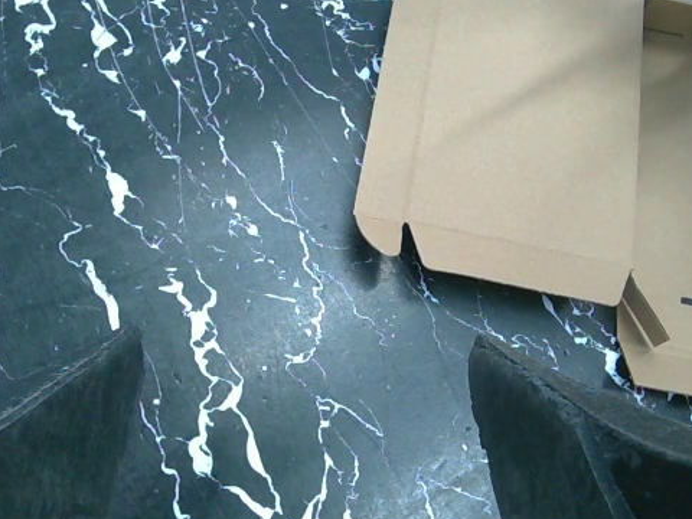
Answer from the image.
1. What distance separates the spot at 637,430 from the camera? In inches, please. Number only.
3.3
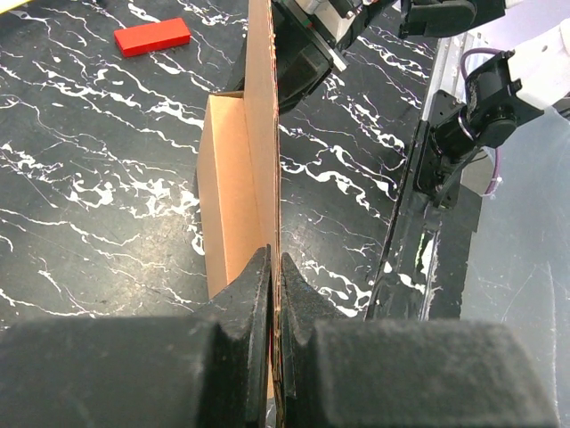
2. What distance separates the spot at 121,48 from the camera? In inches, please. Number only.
16.0
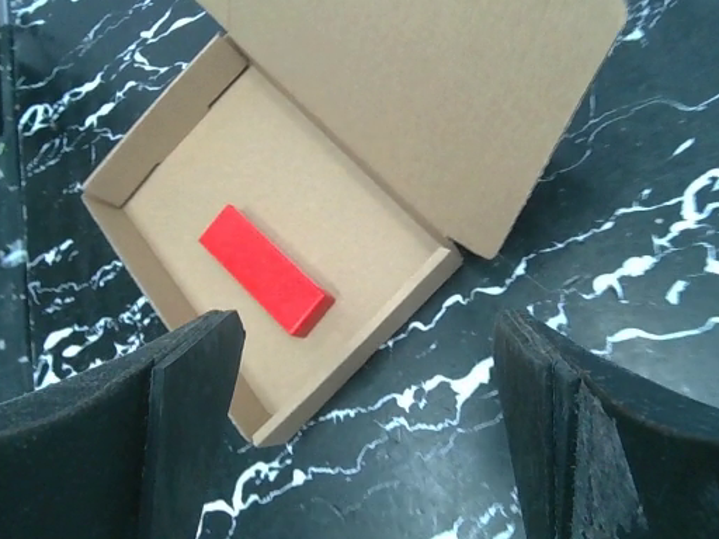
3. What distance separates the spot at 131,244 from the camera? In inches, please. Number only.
14.0
